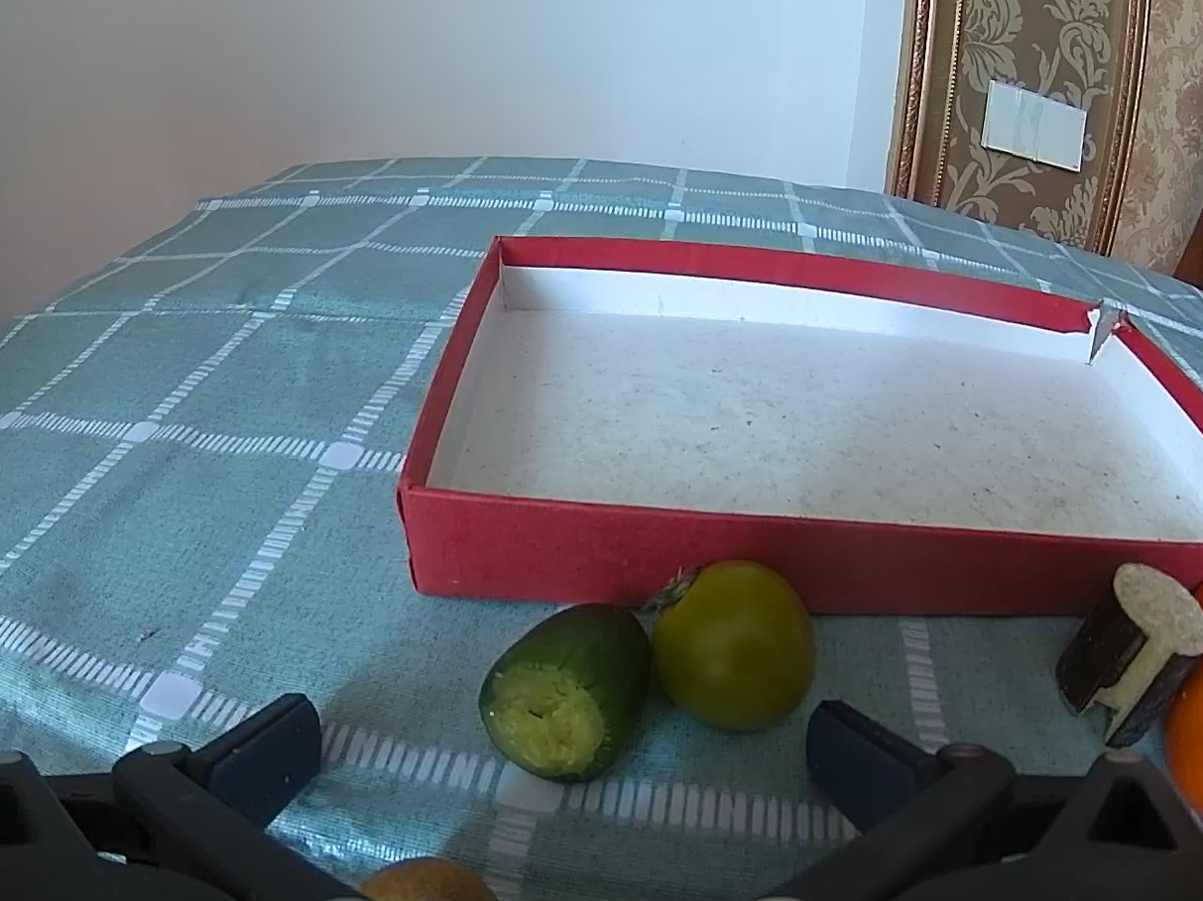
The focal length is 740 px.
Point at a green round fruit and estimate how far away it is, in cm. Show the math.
Location: (735, 643)
Opposite edges: (678, 593), (797, 703)
Apparent size = sqrt((797 - 678)**2 + (703 - 593)**2) = 162 px
Real size ~ 3.4 cm
Depth = focal length * real size / apparent size = 740 * 3.4 / 162 = 15.5 cm
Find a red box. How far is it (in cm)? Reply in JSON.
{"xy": [642, 410], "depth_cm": 25.2}
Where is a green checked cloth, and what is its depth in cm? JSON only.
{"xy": [135, 527], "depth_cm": 20.5}
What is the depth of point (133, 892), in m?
0.057
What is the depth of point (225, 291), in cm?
35.2
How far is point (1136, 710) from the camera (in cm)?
13.8
